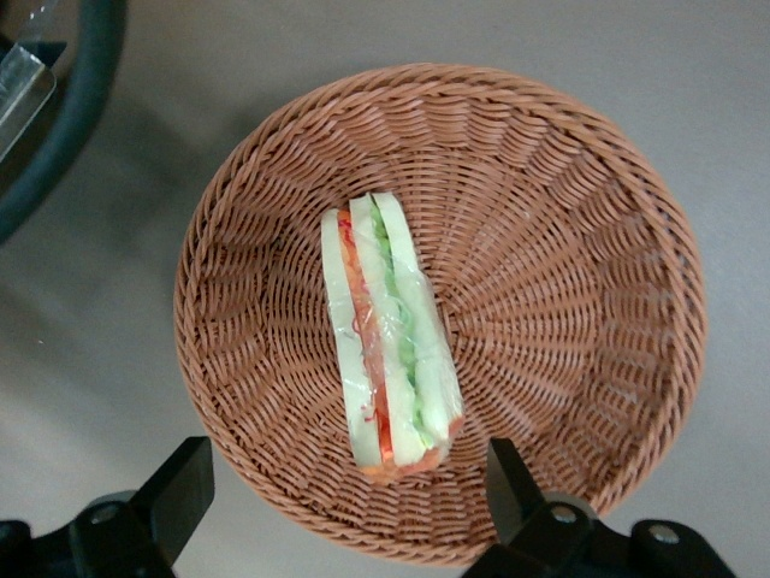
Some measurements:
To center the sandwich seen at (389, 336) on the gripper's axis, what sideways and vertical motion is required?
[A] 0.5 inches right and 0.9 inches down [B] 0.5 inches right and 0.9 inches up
B
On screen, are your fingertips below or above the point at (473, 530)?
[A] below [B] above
B
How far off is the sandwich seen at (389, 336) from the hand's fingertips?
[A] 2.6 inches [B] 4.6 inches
A
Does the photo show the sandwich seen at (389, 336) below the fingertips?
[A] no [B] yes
A
